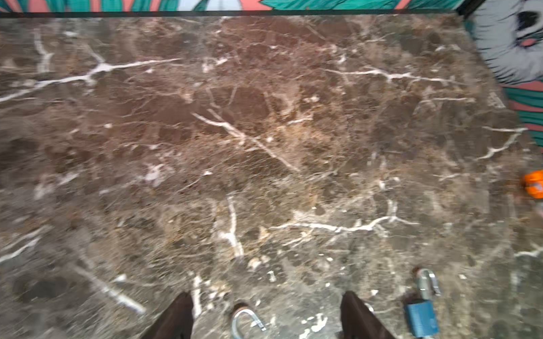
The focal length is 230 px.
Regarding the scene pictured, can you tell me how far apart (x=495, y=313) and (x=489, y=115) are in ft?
1.136

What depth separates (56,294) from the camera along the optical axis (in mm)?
218

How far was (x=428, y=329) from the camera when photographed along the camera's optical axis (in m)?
0.284

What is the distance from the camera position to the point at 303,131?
35.2 cm

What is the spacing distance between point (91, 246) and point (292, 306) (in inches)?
9.19

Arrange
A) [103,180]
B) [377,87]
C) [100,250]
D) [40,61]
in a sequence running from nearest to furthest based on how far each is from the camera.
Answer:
[100,250] < [103,180] < [40,61] < [377,87]

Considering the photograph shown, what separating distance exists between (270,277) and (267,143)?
169 millimetres

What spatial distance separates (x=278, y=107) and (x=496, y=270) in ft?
1.333

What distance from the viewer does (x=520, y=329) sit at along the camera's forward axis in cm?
33.0

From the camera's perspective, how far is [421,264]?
32.7cm

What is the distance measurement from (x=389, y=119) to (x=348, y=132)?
90mm

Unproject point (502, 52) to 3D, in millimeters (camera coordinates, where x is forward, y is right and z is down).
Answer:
(567, 552, -262)

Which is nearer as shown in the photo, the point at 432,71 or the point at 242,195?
the point at 242,195

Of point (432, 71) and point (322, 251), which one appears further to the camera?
point (432, 71)

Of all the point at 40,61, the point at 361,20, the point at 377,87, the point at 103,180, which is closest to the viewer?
the point at 103,180

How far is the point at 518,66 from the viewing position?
0.544 m

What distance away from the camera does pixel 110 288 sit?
0.230 metres

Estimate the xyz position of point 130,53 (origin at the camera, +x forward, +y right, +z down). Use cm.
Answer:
(32.4, -20.4, -15.6)

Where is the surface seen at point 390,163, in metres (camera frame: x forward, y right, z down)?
(0.372, 0.190, -0.009)

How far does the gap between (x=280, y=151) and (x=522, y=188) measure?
1.495 ft

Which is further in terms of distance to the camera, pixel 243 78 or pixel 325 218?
pixel 243 78

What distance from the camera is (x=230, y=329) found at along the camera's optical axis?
24.4cm

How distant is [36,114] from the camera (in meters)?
0.268
